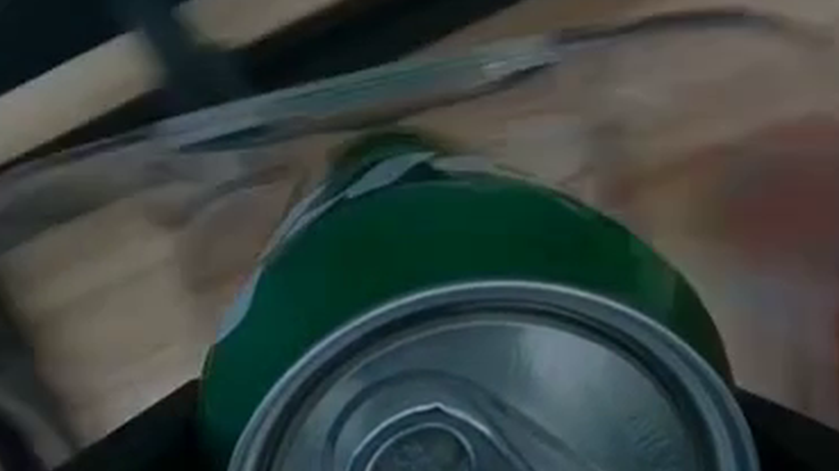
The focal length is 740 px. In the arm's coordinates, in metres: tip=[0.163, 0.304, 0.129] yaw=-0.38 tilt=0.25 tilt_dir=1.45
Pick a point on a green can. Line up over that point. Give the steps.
Green can: at (476, 428)
Where the gripper would land: (435, 415)
Error right in the image ≈ 0.004 m
Error up in the image ≈ 0.009 m
Image right, in the arm's axes = (cos(yaw), sin(yaw)) = (cos(-0.38), sin(-0.38)) = (0.929, -0.371)
Image up, in the arm's axes = (-sin(yaw), cos(yaw)) = (0.371, 0.929)
Move = error right × image right + error up × image up = 0.004 × (0.929, -0.371) + 0.009 × (0.371, 0.929) = (0.007, 0.007) m
Goal = tip + move = (0.163, 0.304) + (0.007, 0.007) = (0.170, 0.311) m
Length of the move = √(0.007² + 0.007²) = 0.010 m
Already lined up (within 0.02 m)? 0.010 < 0.02, so yes
